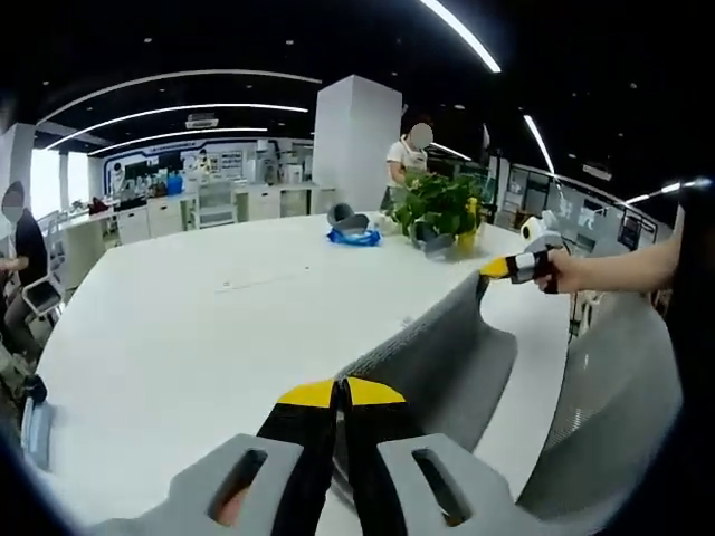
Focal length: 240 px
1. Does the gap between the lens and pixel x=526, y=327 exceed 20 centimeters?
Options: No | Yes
Yes
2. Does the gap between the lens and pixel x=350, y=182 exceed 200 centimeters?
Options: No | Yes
Yes
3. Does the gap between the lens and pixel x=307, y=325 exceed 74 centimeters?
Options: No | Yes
No
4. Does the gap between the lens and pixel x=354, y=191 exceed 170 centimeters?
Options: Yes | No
Yes
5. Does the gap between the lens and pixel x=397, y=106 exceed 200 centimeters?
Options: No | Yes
Yes
